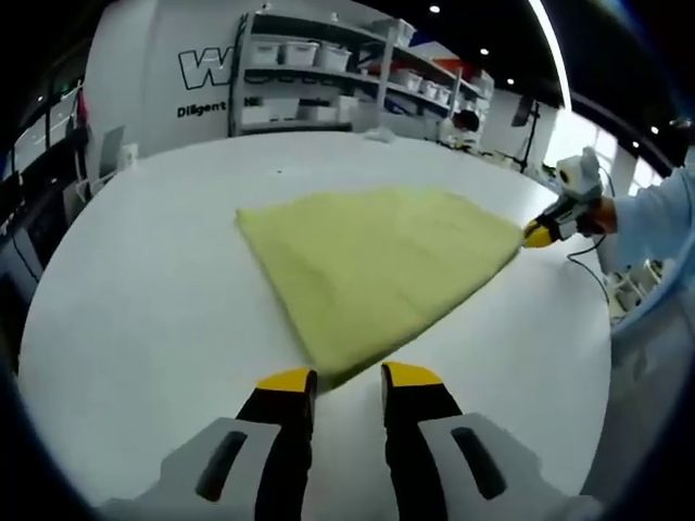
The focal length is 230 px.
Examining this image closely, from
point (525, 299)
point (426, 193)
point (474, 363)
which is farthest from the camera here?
point (426, 193)

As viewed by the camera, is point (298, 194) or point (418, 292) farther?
point (298, 194)

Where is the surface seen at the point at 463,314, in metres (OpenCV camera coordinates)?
(0.093, 0.045, 0.172)

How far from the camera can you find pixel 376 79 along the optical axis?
185.4 centimetres

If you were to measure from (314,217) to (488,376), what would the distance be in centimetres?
23.0

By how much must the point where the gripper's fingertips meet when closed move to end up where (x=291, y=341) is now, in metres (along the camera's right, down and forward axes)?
(-0.035, 0.001, 0.012)

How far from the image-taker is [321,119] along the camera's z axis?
2006 millimetres

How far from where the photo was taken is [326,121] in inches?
79.09

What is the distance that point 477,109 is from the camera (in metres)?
3.09

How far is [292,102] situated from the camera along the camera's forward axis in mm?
1862

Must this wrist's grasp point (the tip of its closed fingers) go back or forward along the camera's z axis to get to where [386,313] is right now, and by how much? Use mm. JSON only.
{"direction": "forward", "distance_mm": 39}

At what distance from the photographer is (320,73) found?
1.63 metres

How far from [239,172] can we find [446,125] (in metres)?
2.02

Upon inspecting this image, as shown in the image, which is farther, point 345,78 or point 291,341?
point 345,78

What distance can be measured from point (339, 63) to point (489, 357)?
7.976 ft

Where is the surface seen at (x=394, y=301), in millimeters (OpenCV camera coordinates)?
(33, 32, 174)

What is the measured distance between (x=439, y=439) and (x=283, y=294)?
0.457 feet

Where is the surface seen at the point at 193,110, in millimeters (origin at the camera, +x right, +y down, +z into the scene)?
(-1587, -1507, 1534)

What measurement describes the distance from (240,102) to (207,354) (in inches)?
80.01

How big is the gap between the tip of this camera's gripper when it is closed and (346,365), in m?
0.01

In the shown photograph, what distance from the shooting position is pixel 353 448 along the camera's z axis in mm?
88

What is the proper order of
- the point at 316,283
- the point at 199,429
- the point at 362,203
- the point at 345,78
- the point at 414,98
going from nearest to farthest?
the point at 199,429
the point at 316,283
the point at 362,203
the point at 345,78
the point at 414,98

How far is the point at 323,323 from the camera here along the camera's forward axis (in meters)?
0.14

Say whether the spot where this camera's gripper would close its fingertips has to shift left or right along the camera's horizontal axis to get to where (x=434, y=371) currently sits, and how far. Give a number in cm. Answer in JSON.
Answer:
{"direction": "right", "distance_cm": 5.6}

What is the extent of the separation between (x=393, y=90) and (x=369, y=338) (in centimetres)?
350.4

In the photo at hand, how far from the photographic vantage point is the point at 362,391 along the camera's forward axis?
0.378ft

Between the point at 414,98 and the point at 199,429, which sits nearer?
the point at 199,429
